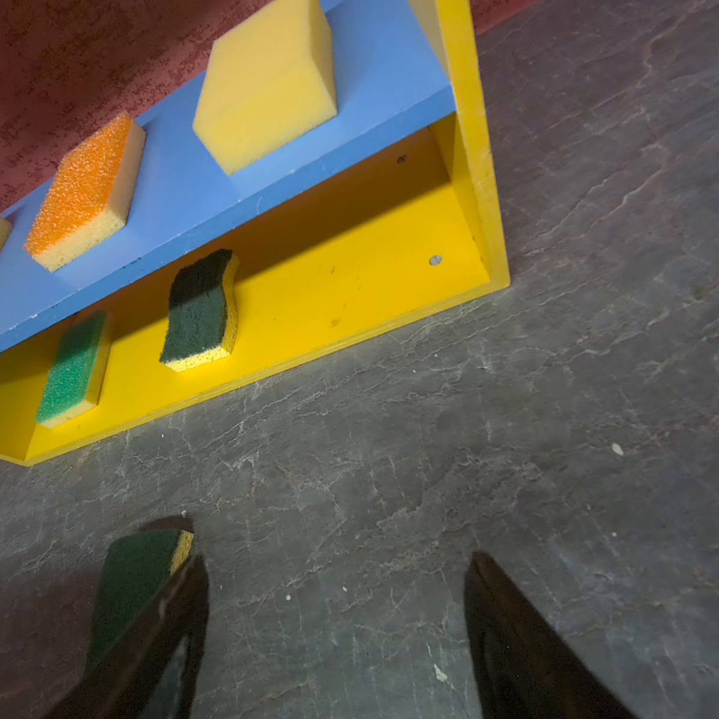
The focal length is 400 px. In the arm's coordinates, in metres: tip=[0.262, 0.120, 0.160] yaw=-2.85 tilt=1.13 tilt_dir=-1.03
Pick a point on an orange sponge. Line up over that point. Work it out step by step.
Orange sponge: pixel (82, 213)
Going straight down, the gripper lands at: (467, 620)
Error right in the image ≈ -0.164 m
Error up in the image ≈ 0.197 m
Image right, in the arm's axes = (cos(yaw), sin(yaw)) = (cos(-2.85), sin(-2.85)) = (-0.958, -0.287)
Image up, in the arm's axes = (-sin(yaw), cos(yaw)) = (0.287, -0.958)
Move = error right × image right + error up × image up = -0.164 × (-0.958, -0.287) + 0.197 × (0.287, -0.958) = (0.214, -0.142) m
Goal = tip + move = (0.262, 0.120) + (0.214, -0.142) = (0.476, -0.022) m
Length of the move = √(0.214² + (-0.142)²) = 0.257 m
Lined up before moving (within 0.02 m)? 0.257 ≥ 0.02, so no
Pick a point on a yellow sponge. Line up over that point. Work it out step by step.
Yellow sponge: pixel (271, 88)
Going straight down, the gripper lands at: (467, 620)
Error right in the image ≈ -0.020 m
Error up in the image ≈ 0.196 m
Image right, in the arm's axes = (cos(yaw), sin(yaw)) = (cos(-2.85), sin(-2.85)) = (-0.958, -0.287)
Image up, in the arm's axes = (-sin(yaw), cos(yaw)) = (0.287, -0.958)
Move = error right × image right + error up × image up = -0.020 × (-0.958, -0.287) + 0.196 × (0.287, -0.958) = (0.075, -0.182) m
Goal = tip + move = (0.262, 0.120) + (0.075, -0.182) = (0.337, -0.062) m
Length of the move = √(0.075² + (-0.182)²) = 0.197 m
Lined up before moving (within 0.02 m)? 0.197 ≥ 0.02, so no
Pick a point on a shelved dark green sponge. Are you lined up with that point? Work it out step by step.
Shelved dark green sponge: pixel (202, 310)
Going straight down, the gripper lands at: (467, 620)
Error right in the image ≈ -0.186 m
Error up in the image ≈ 0.225 m
Image right, in the arm's axes = (cos(yaw), sin(yaw)) = (cos(-2.85), sin(-2.85)) = (-0.958, -0.287)
Image up, in the arm's axes = (-sin(yaw), cos(yaw)) = (0.287, -0.958)
Move = error right × image right + error up × image up = -0.186 × (-0.958, -0.287) + 0.225 × (0.287, -0.958) = (0.243, -0.162) m
Goal = tip + move = (0.262, 0.120) + (0.243, -0.162) = (0.505, -0.042) m
Length of the move = √(0.243² + (-0.162)²) = 0.292 m
Lined up (within 0.02 m)? 0.292 ≥ 0.02, so no
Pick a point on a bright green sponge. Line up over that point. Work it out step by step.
Bright green sponge: pixel (71, 395)
Going straight down, the gripper lands at: (467, 620)
Error right in the image ≈ -0.349 m
Error up in the image ≈ 0.183 m
Image right, in the arm's axes = (cos(yaw), sin(yaw)) = (cos(-2.85), sin(-2.85)) = (-0.958, -0.287)
Image up, in the arm's axes = (-sin(yaw), cos(yaw)) = (0.287, -0.958)
Move = error right × image right + error up × image up = -0.349 × (-0.958, -0.287) + 0.183 × (0.287, -0.958) = (0.387, -0.075) m
Goal = tip + move = (0.262, 0.120) + (0.387, -0.075) = (0.649, 0.045) m
Length of the move = √(0.387² + (-0.075)²) = 0.394 m
Lined up before moving (within 0.02 m)? 0.394 ≥ 0.02, so no
